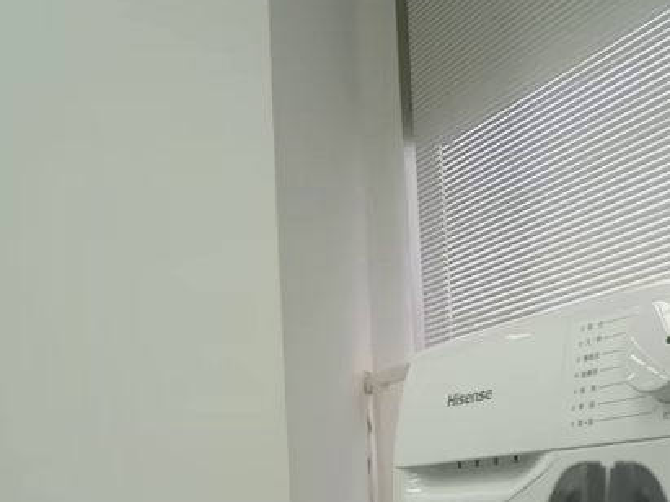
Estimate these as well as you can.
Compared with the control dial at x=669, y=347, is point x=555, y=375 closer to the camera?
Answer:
No
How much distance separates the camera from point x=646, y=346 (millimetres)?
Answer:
About 439 mm
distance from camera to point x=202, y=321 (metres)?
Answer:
About 2.103 m
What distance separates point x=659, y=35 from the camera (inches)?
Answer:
About 77.3 in
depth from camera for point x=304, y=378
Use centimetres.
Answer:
About 188.1 cm
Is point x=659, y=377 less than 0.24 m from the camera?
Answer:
No
